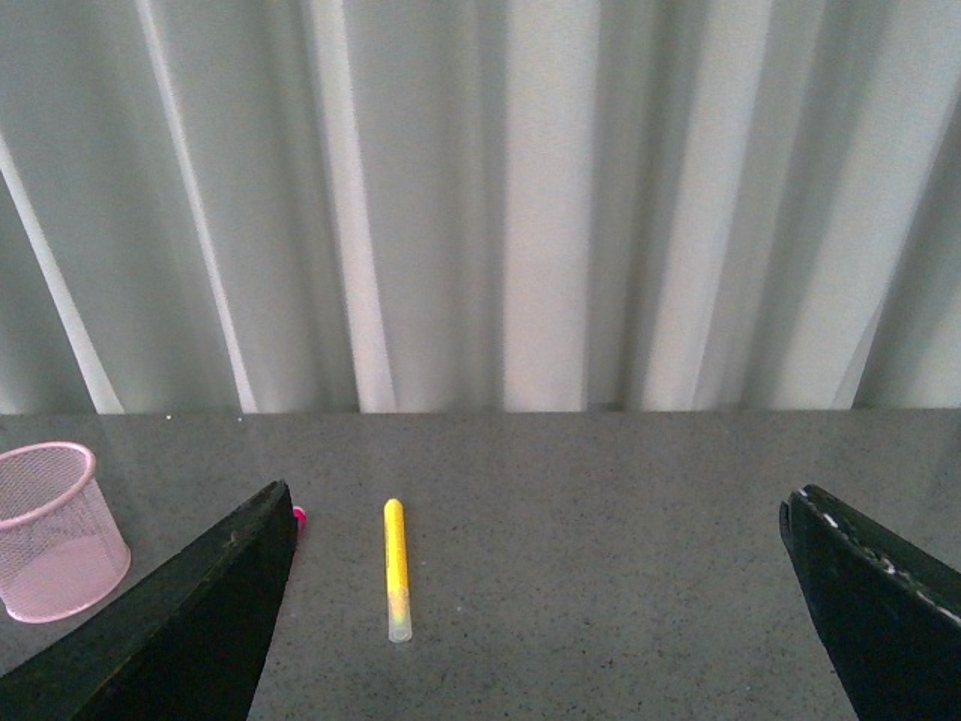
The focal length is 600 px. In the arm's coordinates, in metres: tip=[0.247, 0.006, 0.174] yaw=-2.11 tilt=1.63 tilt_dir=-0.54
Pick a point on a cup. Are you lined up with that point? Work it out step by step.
Cup: at (56, 529)
Going straight down, the gripper lands: below the picture
Offset right in the picture ≈ -0.293 m
Offset up in the picture ≈ 0.219 m
Picture right, in the arm's axes = (cos(yaw), sin(yaw)) = (cos(-2.11), sin(-2.11)) = (-0.513, -0.858)
Picture up, in the arm's axes = (-sin(yaw), cos(yaw)) = (0.858, -0.513)
Move = offset right * picture right + offset up * picture up = -0.293 * (-0.513, -0.858) + 0.219 * (0.858, -0.513) = (0.338, 0.139) m
Target = tip + move = (0.247, 0.006) + (0.338, 0.139) = (0.585, 0.145) m
Length of the move = sqrt(0.338^2 + 0.139^2) = 0.365 m
Lined up (within 0.02 m)? 0.365 >= 0.02, so no
